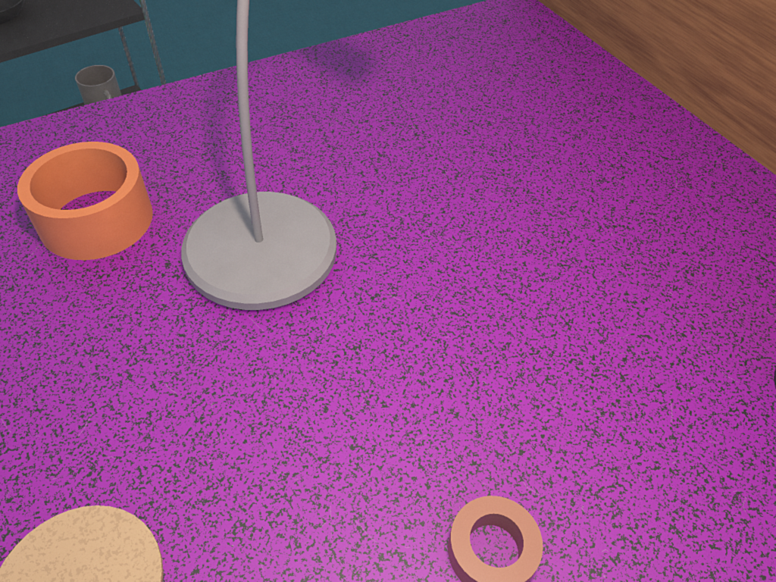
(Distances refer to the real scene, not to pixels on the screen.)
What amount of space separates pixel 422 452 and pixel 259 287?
0.178 metres

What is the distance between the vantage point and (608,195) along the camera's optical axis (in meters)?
0.627

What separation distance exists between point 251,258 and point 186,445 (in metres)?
0.158

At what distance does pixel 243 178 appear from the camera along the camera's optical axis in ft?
2.064

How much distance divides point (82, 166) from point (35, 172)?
0.137 feet

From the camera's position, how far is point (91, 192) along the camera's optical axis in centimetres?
61.1

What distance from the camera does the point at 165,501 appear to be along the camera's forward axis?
430 millimetres

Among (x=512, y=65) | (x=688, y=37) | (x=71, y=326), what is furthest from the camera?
(x=512, y=65)

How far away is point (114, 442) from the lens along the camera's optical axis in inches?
17.90

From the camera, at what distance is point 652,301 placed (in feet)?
1.791

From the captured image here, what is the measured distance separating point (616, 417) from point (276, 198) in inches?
12.90

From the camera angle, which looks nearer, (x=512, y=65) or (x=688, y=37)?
(x=688, y=37)

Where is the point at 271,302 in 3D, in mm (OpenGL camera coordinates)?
(-90, -9, -520)

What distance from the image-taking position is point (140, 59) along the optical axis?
95.35 inches

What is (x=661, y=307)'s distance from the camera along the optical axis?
543mm

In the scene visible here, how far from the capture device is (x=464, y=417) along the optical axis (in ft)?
1.556

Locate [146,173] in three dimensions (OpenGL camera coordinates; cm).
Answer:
(-22.5, 10.9, -63.0)

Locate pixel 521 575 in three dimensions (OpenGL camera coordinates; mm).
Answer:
(77, -163, -388)

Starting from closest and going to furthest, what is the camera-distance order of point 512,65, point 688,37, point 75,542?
point 75,542, point 688,37, point 512,65

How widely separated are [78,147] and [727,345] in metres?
0.554

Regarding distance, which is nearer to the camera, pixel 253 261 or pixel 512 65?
pixel 253 261

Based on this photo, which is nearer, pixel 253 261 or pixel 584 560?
pixel 584 560

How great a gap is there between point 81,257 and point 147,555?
26.3 centimetres
